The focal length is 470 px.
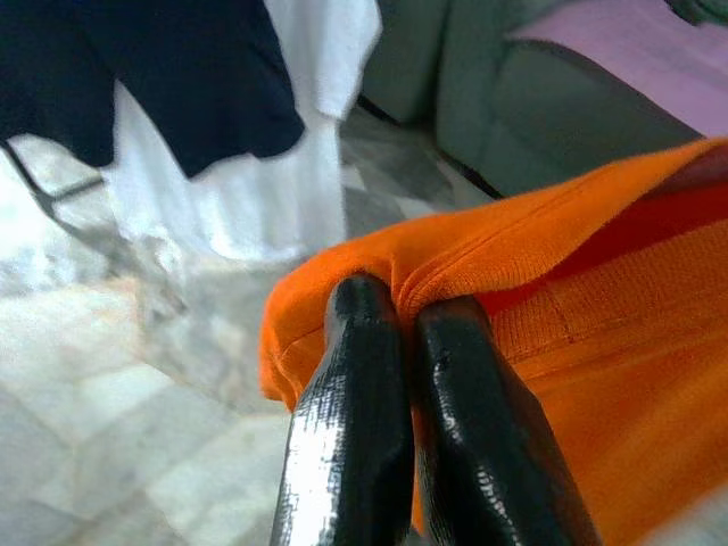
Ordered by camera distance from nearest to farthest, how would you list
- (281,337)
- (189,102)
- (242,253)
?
(281,337) < (189,102) < (242,253)

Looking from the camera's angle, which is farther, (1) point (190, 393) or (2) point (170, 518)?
(1) point (190, 393)

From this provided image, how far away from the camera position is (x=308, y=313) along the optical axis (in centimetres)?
10.9

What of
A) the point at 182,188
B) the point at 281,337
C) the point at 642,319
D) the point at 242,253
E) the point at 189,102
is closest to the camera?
the point at 642,319

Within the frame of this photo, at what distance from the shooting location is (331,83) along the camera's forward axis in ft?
2.13

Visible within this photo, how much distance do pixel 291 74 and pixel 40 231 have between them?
0.68 metres

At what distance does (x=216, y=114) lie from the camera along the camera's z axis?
0.61 meters

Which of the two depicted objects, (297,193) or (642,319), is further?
(297,193)

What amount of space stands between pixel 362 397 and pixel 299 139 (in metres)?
0.64

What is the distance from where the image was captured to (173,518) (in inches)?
26.50

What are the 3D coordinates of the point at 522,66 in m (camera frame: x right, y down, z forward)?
(0.306, -0.413, 0.907)

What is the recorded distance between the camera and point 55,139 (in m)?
0.65

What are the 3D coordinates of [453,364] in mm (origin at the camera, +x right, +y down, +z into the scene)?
(12, 13, 65)

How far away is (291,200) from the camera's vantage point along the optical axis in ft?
2.65

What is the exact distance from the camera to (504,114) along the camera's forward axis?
1.01 meters

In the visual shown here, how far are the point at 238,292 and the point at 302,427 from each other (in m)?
0.89

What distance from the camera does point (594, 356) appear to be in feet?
0.31

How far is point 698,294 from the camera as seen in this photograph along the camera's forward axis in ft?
0.30

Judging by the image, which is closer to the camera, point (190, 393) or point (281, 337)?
point (281, 337)

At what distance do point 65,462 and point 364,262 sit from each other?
0.83 metres

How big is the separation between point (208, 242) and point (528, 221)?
2.780ft

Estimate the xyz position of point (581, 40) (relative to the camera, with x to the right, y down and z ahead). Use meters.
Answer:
(0.379, -0.417, 0.810)

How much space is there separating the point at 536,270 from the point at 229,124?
616 mm
